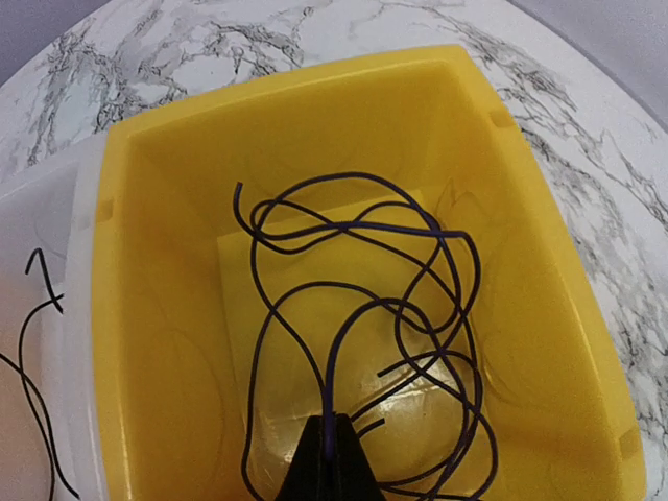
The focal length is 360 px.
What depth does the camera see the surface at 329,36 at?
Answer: roughly 218 mm
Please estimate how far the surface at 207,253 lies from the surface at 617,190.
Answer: roughly 217 mm
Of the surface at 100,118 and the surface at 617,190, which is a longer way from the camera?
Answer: the surface at 100,118
